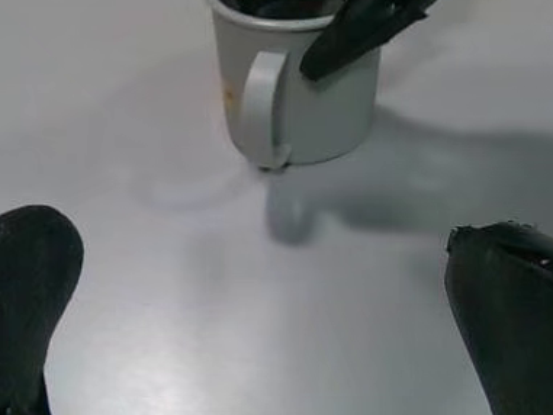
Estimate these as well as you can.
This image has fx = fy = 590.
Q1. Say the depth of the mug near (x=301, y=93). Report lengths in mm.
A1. 272

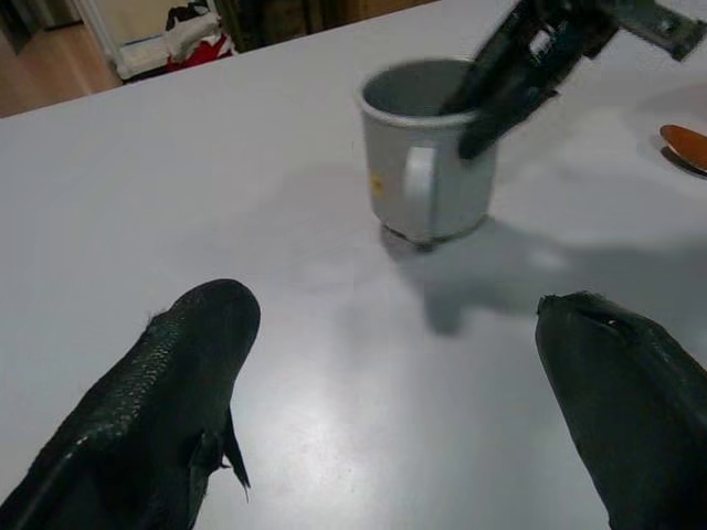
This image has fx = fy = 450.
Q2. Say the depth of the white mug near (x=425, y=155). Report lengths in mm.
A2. 241

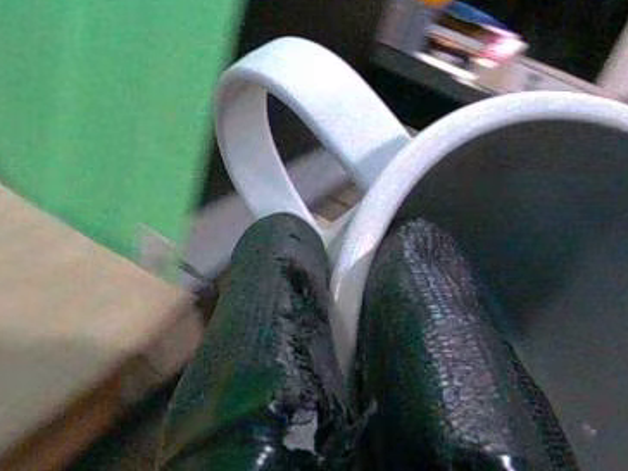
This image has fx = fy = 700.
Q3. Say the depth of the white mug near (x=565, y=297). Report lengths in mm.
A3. 136

